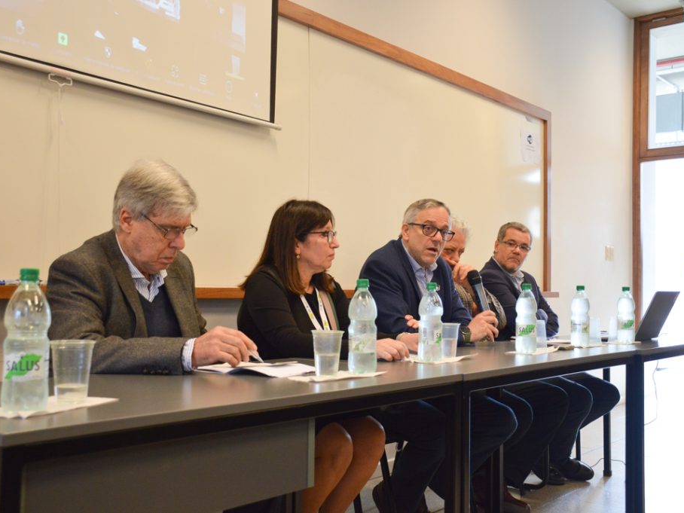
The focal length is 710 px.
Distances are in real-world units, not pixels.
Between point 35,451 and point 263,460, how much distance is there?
45 cm

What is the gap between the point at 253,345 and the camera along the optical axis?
1727 mm

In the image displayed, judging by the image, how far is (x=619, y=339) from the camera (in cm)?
294

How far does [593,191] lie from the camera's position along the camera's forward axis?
19.5 ft

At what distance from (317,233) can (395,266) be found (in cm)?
55

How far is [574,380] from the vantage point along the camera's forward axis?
335 centimetres

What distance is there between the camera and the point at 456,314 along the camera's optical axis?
10.0ft

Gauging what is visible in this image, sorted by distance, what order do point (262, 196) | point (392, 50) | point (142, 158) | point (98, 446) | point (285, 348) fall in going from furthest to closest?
point (392, 50) > point (262, 196) > point (142, 158) > point (285, 348) > point (98, 446)

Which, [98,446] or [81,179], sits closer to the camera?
[98,446]

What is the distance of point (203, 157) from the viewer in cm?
282

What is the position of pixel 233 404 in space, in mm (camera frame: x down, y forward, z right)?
(255, 1214, -187)

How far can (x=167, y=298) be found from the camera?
198cm

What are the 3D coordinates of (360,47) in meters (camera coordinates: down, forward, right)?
(-1.06, 3.60, 0.09)

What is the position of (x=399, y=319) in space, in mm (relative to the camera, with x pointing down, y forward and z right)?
(239, 2672, 218)

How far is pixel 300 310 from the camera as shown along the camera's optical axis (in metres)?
2.33

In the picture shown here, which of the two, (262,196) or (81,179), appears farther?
(262,196)

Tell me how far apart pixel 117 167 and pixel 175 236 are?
784 millimetres

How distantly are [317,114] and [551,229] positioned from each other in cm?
268

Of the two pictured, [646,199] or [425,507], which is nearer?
[425,507]

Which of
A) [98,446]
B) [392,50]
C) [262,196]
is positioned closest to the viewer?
[98,446]

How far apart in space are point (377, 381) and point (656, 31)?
6.22 m

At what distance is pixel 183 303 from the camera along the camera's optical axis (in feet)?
6.58

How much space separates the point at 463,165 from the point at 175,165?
7.14 ft
